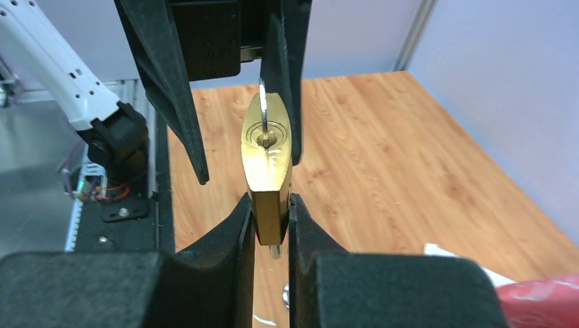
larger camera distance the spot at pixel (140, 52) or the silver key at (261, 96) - The spot at pixel (140, 52).
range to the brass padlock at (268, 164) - 9.4 cm.
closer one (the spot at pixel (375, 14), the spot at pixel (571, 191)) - The spot at pixel (571, 191).
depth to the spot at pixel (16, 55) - 36.0 cm.
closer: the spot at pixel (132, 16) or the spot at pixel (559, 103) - The spot at pixel (132, 16).
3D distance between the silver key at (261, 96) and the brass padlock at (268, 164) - 2.3 cm.
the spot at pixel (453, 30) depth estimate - 73.4 cm.
